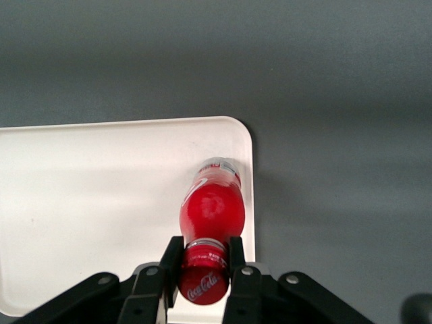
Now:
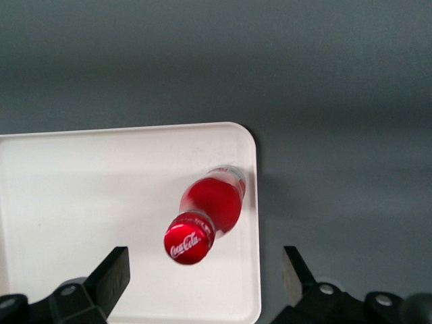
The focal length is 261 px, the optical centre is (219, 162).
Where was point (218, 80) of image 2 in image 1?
[214, 74]
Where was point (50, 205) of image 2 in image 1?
[43, 200]
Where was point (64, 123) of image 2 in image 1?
[57, 117]
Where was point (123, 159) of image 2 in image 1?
[117, 154]
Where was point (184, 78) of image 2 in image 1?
[179, 71]
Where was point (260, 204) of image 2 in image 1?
[256, 199]
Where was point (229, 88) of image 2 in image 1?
[225, 81]
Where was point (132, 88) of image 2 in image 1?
[126, 81]
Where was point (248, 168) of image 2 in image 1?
[244, 163]
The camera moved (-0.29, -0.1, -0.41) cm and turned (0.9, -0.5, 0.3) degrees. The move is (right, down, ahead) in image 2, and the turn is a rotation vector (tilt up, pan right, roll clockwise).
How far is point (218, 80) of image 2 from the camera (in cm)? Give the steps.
Match in image 1: (214, 74)
Lens distortion: small
With the camera's turn undone = (214, 74) rotated by (-0.9, 0.5, -0.3) degrees = (216, 79)
Disparity in x = 216 - 218 = -2 px, too small to triangulate
Depth by eye ≈ 31.7 cm
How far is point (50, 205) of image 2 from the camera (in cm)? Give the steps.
Match in image 1: (43, 200)
Lens distortion: small
With the camera's turn undone = (43, 200) rotated by (-0.9, 0.5, -0.3) degrees = (46, 205)
Disparity in x = 46 - 50 = -4 px, too small to triangulate
Depth by eye ≈ 35.6 cm
